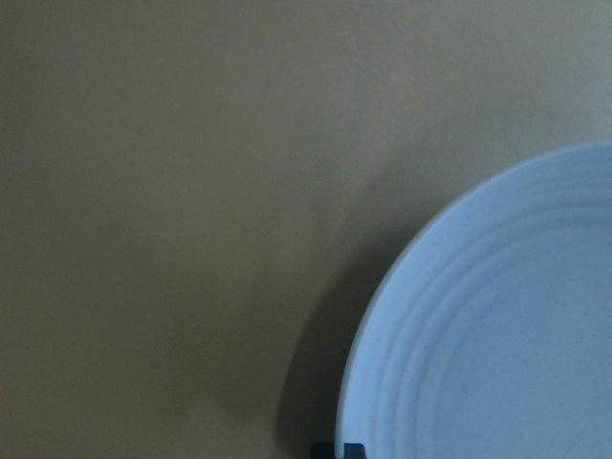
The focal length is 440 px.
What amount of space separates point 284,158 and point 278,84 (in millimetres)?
28

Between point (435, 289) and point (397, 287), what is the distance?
0.019 metres

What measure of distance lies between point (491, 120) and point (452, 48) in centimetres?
3.6

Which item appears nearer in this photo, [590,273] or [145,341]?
[145,341]

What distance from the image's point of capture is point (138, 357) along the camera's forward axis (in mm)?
151

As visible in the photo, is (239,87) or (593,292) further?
(593,292)

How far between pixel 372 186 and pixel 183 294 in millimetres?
83

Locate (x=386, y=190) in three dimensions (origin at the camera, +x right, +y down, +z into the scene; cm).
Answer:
(3.3, -1.7, 18.0)

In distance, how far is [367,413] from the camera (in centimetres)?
16.1

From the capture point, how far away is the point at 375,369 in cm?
16.2

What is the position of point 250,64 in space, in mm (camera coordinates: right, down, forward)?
(-21, -62, 165)

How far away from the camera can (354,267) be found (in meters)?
0.177

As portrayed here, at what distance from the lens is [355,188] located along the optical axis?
6.93 inches

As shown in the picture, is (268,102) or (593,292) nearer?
(268,102)

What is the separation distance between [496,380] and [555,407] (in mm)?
31

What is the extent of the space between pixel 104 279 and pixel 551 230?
0.175 meters

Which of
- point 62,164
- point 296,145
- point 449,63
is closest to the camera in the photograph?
point 62,164

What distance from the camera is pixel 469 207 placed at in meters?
0.165

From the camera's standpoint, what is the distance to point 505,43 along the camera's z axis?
7.94 inches

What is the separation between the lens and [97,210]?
0.148 m

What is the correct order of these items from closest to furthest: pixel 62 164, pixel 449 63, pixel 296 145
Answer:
pixel 62 164 → pixel 296 145 → pixel 449 63

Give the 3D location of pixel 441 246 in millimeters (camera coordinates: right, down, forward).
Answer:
(50, 5, 165)

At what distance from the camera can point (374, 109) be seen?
0.180 metres
